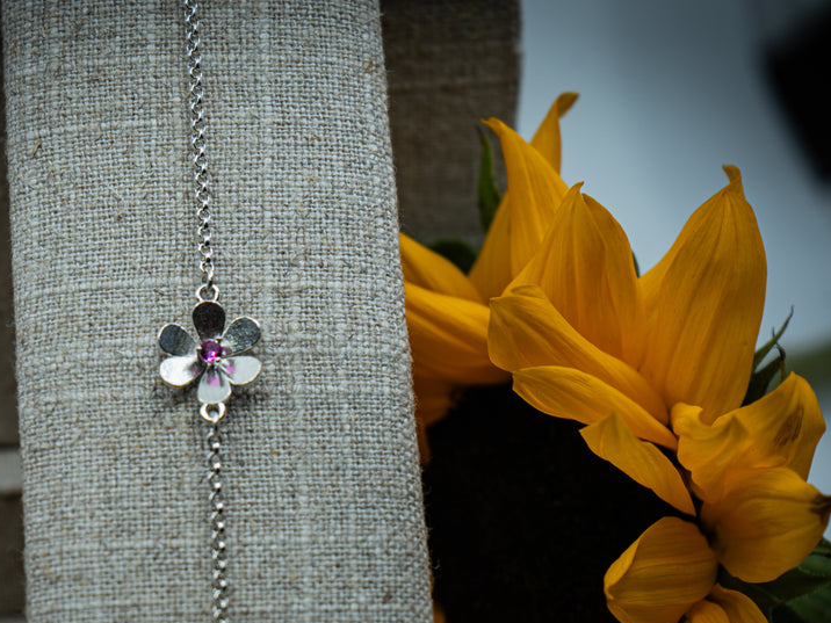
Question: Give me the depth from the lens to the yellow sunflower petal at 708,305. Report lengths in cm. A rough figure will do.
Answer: Roughly 15 cm.

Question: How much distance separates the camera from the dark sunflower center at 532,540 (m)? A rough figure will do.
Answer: 0.16 m from the camera.

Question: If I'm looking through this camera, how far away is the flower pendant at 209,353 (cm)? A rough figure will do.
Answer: It's about 16 cm away.

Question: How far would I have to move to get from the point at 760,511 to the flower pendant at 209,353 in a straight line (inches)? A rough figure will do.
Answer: My estimate is 3 in.

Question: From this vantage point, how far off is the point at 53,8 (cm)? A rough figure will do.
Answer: About 17 cm from the camera.

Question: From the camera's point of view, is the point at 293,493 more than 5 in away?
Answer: yes

